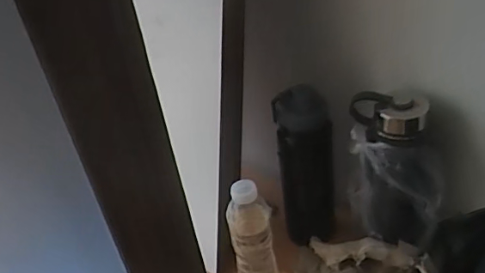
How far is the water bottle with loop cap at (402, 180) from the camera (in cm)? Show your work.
Opposite edges: (388, 94), (396, 243)
Actual span ≈ 19.5 cm
Apparent span = √((396 - 388)² + (243 - 94)²) = 149 px
Focal length ≈ 510 px
Depth = focal length · actual span / apparent span = 510 · 19.5 / 149 = 66.7 cm
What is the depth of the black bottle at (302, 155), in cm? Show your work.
Opposite edges: (302, 84), (322, 240)
Actual span ≈ 22.8 cm
Apparent span = √((322 - 302)² + (240 - 84)²) = 157 px
Depth = focal length · actual span / apparent span = 510 · 22.8 / 157 = 74.1 cm
